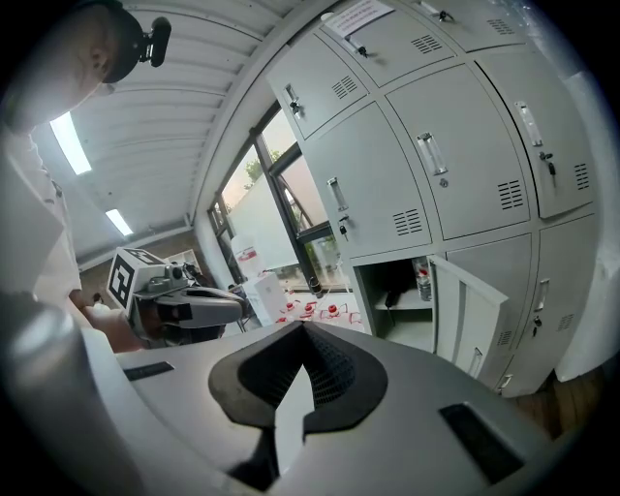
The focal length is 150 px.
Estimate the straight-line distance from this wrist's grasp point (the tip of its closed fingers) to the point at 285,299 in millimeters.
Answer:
1503

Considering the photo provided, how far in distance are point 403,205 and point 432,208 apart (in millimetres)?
77

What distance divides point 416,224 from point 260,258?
1.405 m

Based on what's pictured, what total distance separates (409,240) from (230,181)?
9.901ft

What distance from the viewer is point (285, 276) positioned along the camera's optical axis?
2.137 metres

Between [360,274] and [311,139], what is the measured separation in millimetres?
521

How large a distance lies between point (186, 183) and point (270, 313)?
3.083m

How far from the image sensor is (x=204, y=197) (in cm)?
288.5

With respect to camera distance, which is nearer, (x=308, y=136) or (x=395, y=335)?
(x=308, y=136)

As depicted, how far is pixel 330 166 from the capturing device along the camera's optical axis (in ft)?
1.432

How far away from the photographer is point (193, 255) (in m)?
3.608

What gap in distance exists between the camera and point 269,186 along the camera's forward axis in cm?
162.8

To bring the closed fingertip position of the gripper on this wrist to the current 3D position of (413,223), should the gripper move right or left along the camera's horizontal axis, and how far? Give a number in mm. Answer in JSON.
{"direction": "right", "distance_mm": 289}

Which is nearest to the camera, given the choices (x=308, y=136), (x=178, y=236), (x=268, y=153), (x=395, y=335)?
(x=308, y=136)

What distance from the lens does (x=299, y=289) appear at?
1918 millimetres

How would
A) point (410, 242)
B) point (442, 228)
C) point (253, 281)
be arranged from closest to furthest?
point (442, 228) → point (410, 242) → point (253, 281)

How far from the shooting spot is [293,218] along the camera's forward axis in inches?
65.59

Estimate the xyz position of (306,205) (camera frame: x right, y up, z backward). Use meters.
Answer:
(-0.031, 0.486, -1.620)

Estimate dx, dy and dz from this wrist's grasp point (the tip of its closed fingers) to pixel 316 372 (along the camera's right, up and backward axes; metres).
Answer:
(0.012, -0.034, 0.022)

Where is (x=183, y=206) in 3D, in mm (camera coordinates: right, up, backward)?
(-3282, 1096, -3062)

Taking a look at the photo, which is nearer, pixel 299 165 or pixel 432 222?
pixel 432 222

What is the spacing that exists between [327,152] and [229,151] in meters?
2.270

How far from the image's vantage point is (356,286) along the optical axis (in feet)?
1.729

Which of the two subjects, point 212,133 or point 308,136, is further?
point 212,133

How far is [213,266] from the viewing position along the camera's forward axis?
3.605 meters

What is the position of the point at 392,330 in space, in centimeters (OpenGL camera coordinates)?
(41.7, -41.0, -61.8)

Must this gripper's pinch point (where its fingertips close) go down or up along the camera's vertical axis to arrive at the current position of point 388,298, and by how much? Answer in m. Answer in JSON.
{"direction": "down", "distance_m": 0.145}
